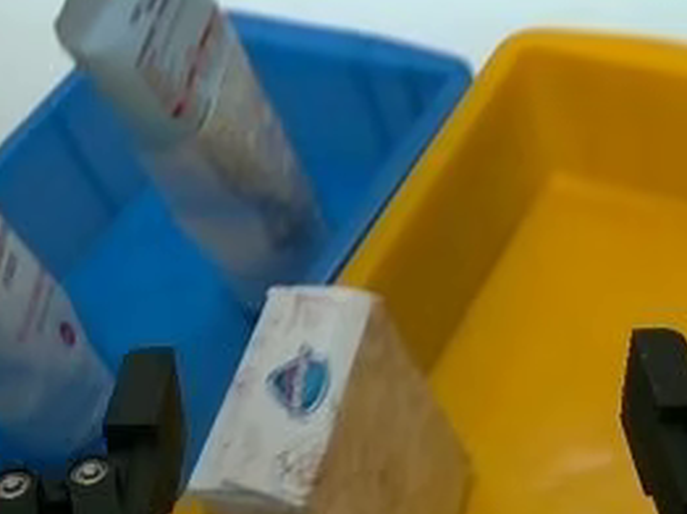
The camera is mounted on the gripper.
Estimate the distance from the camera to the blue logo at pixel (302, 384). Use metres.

0.256 metres

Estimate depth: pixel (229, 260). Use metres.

0.383 metres

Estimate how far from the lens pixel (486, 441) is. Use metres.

0.358 metres

